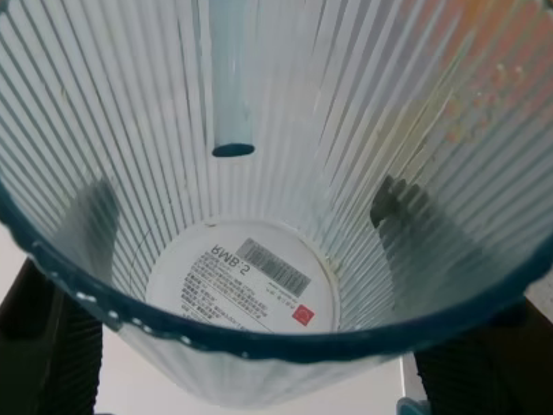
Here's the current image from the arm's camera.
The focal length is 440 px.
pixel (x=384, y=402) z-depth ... 57 cm.
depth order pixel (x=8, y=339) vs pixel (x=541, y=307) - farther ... Pixel (x=541, y=307).
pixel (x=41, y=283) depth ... 8 cm.
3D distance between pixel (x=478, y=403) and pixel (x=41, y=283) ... 8 cm.
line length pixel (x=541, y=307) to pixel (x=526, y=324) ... 27 cm.
